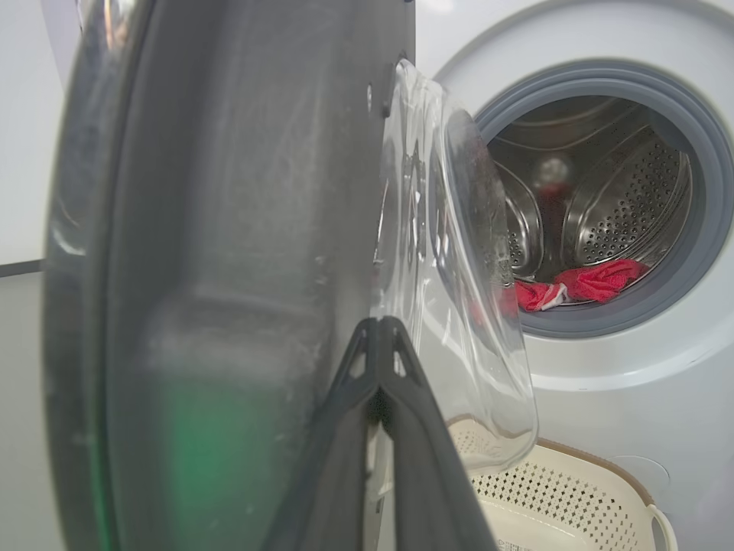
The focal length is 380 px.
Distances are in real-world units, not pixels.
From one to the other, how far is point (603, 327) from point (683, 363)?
0.338 ft

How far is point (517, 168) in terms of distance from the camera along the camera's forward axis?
75.4 centimetres

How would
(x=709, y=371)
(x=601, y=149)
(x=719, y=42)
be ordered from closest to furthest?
(x=719, y=42) → (x=709, y=371) → (x=601, y=149)

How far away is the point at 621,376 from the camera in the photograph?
49.9 centimetres

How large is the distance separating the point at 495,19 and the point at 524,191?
18.00 inches

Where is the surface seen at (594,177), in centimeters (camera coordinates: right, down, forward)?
(43.1, -18.6, 68.4)

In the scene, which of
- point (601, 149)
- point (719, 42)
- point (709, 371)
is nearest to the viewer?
point (719, 42)

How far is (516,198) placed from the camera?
77.1cm

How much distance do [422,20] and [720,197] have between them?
14.55 inches

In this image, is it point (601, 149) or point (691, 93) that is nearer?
point (691, 93)

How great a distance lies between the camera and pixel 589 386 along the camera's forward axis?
514 millimetres

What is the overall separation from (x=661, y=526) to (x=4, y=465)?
3.478 feet

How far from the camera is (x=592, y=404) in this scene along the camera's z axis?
518 mm

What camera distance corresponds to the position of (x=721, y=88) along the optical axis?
0.34 meters

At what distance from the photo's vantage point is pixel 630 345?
0.48 m

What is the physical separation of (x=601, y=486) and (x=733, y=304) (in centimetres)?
30.3

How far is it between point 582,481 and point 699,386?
0.21 m

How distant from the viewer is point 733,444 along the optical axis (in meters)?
0.47

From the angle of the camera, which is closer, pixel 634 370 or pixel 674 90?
pixel 674 90

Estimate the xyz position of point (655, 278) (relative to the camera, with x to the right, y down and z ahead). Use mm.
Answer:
(371, 4, 462)

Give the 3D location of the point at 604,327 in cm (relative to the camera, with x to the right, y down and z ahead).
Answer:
(31.5, 6.9, 48.5)

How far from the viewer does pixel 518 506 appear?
584 millimetres
